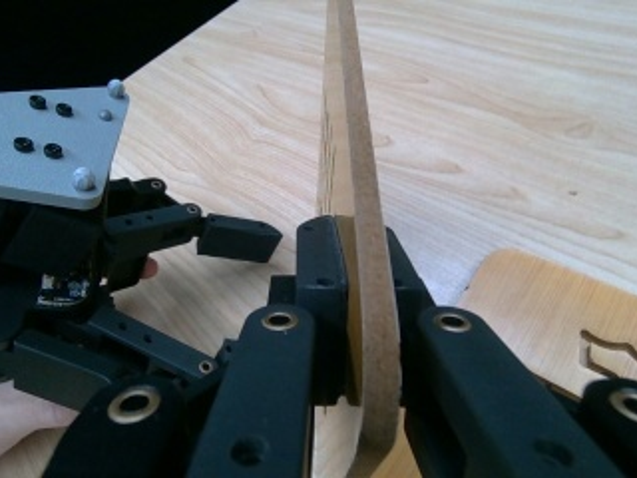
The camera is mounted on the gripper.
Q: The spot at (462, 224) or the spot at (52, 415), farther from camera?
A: The farther one is the spot at (462, 224).
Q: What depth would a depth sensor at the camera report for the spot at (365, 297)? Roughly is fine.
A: I'd estimate 0.07m.
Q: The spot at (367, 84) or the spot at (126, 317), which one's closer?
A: The spot at (126, 317) is nearer the lens.
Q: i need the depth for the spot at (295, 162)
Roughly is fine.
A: Maybe 0.29m.
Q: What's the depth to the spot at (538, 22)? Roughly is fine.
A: Looks like 0.31m.
